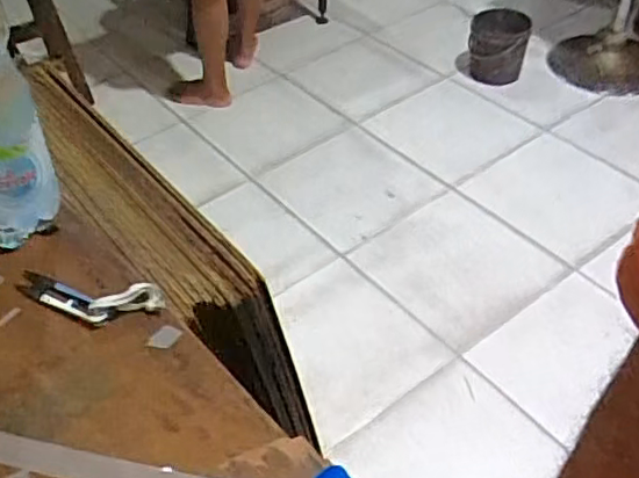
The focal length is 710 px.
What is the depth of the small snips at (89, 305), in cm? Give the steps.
Edges: (18, 288), (165, 302)
Real span ~ 14.9 cm
Span in pixels = sqrt((165 - 18)**2 + (302 - 288)**2) = 148 px
Depth = focal length * real span / span in pixels = 710 * 14.9 / 148 = 71.5 cm
